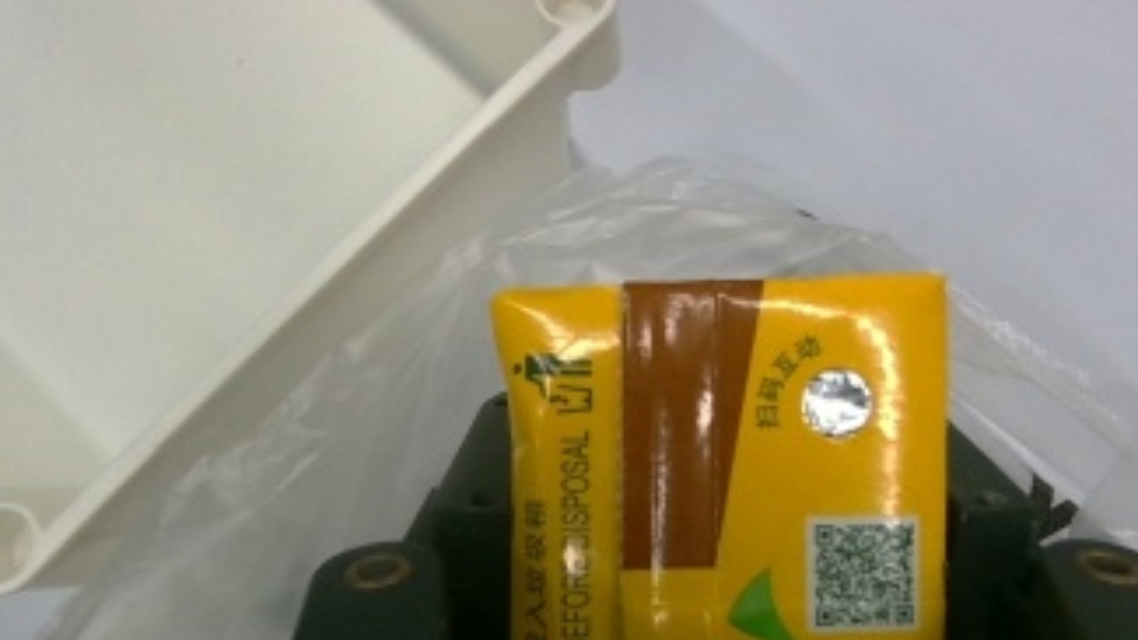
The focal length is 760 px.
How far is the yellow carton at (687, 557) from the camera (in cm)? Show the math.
Physical span ~ 4.2 cm
Endpoints: (516, 557), (940, 557)
Span in pixels = 940 - 516 = 424 px
Depth = focal length * physical span / span in pixels = 760 * 4.2 / 424 = 7.5 cm
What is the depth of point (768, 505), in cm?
7.4
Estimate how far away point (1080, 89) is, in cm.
24.5
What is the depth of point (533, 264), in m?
0.17
